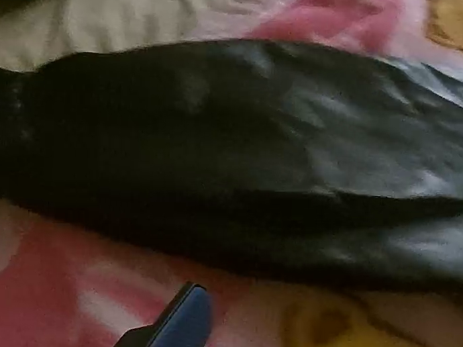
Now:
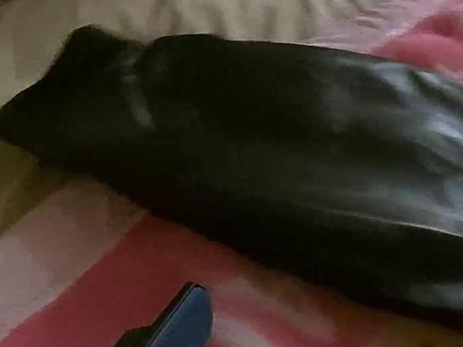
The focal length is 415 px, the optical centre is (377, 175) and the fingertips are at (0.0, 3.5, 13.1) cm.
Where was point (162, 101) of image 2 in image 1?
[44, 119]
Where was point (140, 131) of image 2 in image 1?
[27, 148]
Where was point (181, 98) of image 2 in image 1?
[58, 113]
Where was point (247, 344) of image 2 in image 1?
[112, 317]
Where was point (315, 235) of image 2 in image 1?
[168, 211]
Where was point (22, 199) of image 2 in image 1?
out of view
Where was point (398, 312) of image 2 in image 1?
[265, 277]
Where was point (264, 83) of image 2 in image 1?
[124, 84]
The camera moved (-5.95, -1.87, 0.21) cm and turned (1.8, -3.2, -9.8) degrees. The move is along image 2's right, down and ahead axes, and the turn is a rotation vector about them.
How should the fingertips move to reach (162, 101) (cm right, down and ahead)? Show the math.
Same point in image 1: (44, 119)
Lens distortion: too large to triangulate
Depth ≈ 17.3 cm
Right of the camera ≈ -10.0 cm
Down from the camera ≈ -3.5 cm
From the fingertips = (right, down, depth) - fingertips = (-10.0, -3.5, 17.3) - (0.0, 3.5, 13.1) = (-10.0, -7.0, 4.2) cm
Between the fingers? no
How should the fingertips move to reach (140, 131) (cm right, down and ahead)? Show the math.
Same point in image 1: (27, 148)
Lens distortion: too large to triangulate
Depth ≈ 16.2 cm
Right of the camera ≈ -10.6 cm
Down from the camera ≈ -2.0 cm
From the fingertips = (right, down, depth) - fingertips = (-10.6, -2.0, 16.2) - (0.0, 3.5, 13.1) = (-10.6, -5.5, 3.1) cm
Between the fingers? no
